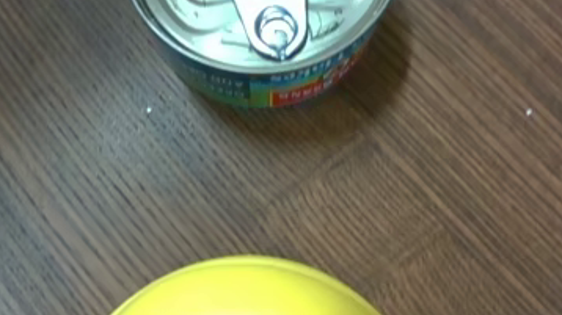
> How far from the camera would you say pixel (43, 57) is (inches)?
about 6.6 inches
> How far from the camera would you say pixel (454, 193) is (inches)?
about 6.3 inches
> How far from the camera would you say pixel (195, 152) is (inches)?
about 6.3 inches
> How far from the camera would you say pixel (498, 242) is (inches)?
about 6.2 inches
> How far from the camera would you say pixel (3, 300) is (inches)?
about 5.9 inches
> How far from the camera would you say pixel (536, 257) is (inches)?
about 6.2 inches
